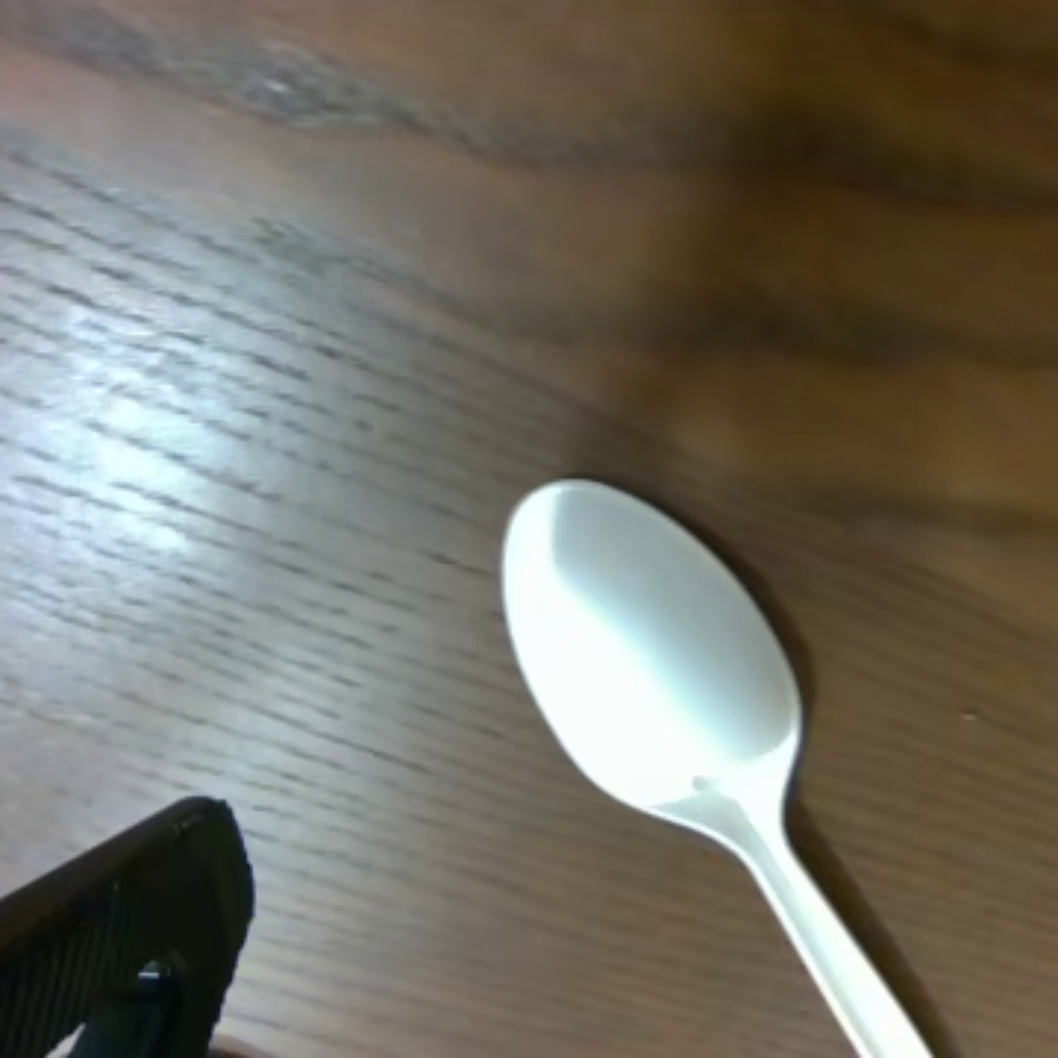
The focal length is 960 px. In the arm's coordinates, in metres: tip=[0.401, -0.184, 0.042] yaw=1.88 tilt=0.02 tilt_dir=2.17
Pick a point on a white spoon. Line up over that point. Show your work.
White spoon: pixel (650, 659)
Where the gripper would land: (640, 613)
Error right in the image ≈ 0.002 m
Error up in the image ≈ -0.008 m
Image right, in the arm's axes = (cos(yaw), sin(yaw)) = (cos(1.88), sin(1.88)) = (-0.304, 0.953)
Image up, in the arm's axes = (-sin(yaw), cos(yaw)) = (-0.953, -0.304)
Move = error right × image right + error up × image up = 0.002 × (-0.304, 0.953) + (-0.008) × (-0.953, -0.304) = (0.007, 0.004) m
New position = tip + move = (0.401, -0.184) + (0.007, 0.004) = (0.408, -0.180) m
Length of the move = √(0.007² + 0.004²) = 0.008 m
Lined up to begin with (within 0.02 m)? 0.008 < 0.02, so yes
